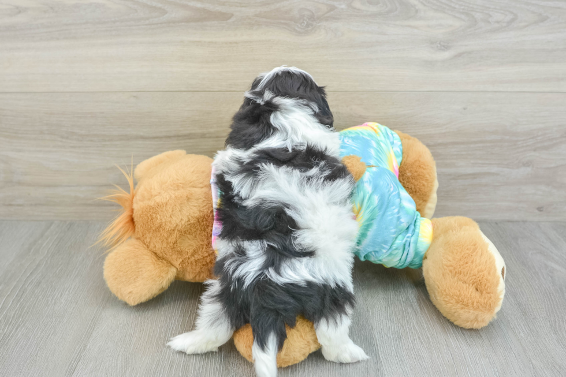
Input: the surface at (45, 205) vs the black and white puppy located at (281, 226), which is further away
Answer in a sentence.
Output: The surface at (45, 205) is deeper.
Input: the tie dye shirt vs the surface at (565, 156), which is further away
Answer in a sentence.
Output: The surface at (565, 156) is deeper.
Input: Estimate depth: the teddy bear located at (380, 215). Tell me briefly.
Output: Roughly 0.515 m.
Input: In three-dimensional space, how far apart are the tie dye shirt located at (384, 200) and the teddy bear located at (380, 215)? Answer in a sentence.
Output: It comes to 0.015 m.
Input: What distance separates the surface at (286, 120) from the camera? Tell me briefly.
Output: Estimated at 0.494 m.
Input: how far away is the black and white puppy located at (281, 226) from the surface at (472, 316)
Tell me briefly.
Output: About 0.208 m apart.
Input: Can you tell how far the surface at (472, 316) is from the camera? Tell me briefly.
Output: About 0.500 m.
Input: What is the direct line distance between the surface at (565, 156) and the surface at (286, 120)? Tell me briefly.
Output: Close to 0.389 m.
